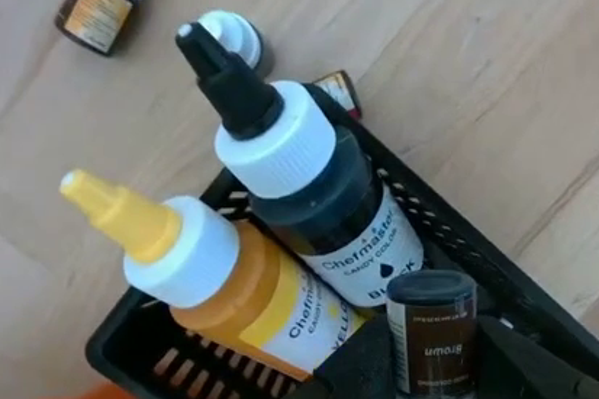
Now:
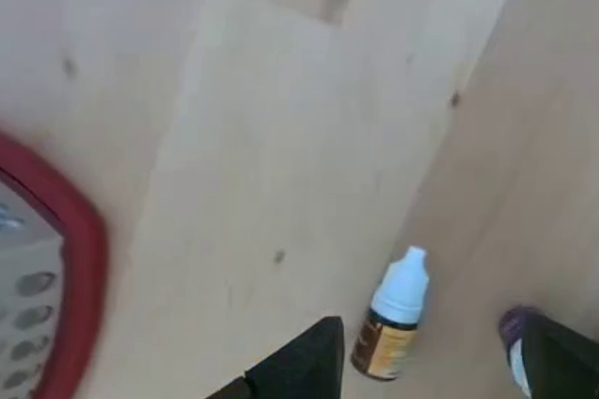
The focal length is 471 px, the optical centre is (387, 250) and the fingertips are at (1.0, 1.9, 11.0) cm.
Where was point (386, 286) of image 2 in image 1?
out of view
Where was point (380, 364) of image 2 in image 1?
[79, 20]
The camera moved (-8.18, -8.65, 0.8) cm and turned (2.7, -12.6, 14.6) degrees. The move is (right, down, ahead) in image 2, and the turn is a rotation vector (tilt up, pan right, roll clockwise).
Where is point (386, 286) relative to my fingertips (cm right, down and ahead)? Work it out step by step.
Match in image 1: out of view, so can't triangulate
Estimated depth ≈ 15.9 cm
Right of the camera = (x - centre x) * depth / focal length = (386 - 387) * 15.9 / 471 = 0.0 cm
Down from the camera = (y - centre y) * depth / focal length = (286 - 250) * 15.9 / 471 = 1.2 cm
Offset = (right, down, depth) - fingertips = (0.0, 1.2, 15.9) - (1.0, 1.9, 11.0) = (-1.0, -0.7, 4.9) cm
Is that point where the fingertips would close? no
